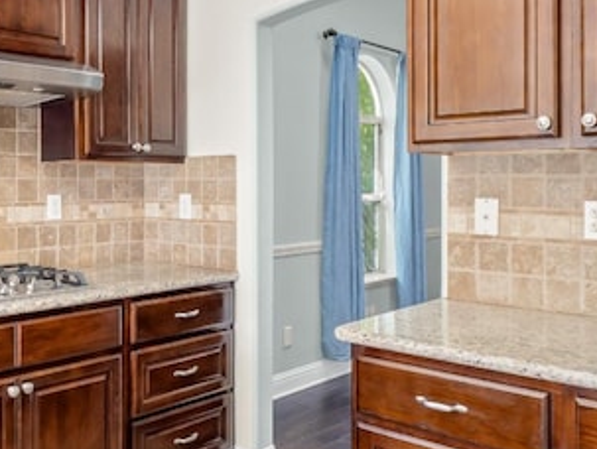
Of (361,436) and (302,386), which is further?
(302,386)

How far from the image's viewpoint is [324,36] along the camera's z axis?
14.9 feet

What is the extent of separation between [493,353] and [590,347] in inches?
10.6

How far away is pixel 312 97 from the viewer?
4.51 meters

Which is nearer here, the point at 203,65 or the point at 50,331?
the point at 50,331

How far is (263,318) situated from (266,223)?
1.42 feet

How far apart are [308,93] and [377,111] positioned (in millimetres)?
1157

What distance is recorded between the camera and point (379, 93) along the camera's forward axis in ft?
18.0

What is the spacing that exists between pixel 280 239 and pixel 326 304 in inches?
23.4

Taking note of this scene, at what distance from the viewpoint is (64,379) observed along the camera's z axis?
2500 mm

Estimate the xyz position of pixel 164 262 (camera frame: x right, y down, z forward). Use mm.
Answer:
(-683, 193, 3517)

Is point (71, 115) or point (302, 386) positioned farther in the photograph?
point (302, 386)

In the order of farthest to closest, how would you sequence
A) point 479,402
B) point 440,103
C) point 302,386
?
point 302,386, point 440,103, point 479,402

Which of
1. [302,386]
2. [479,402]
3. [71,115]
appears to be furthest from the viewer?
[302,386]

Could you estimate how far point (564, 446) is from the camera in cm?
176

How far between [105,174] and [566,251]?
2097 millimetres

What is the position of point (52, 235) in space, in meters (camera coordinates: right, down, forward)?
(-1.15, 0.05, 3.16)

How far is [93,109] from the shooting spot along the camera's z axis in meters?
2.92

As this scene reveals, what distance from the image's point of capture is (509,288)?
2.47 meters

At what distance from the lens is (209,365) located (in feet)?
10.3

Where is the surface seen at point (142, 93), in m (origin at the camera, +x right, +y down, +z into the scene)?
(-0.72, -0.60, 3.15)

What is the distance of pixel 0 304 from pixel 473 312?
1.55m

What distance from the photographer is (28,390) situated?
2.38 meters
